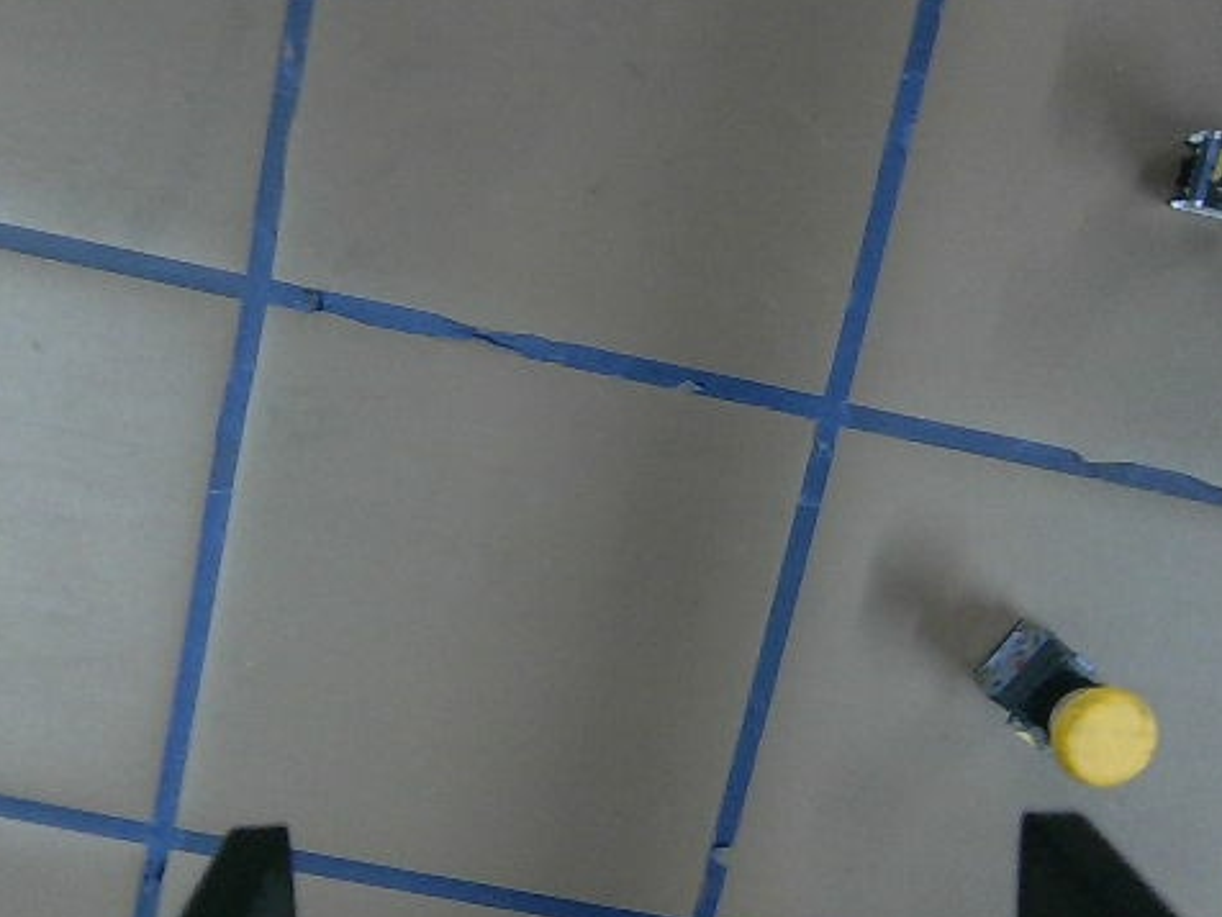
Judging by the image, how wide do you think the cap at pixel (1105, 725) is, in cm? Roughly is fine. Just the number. 4
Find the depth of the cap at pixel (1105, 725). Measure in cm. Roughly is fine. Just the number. 43
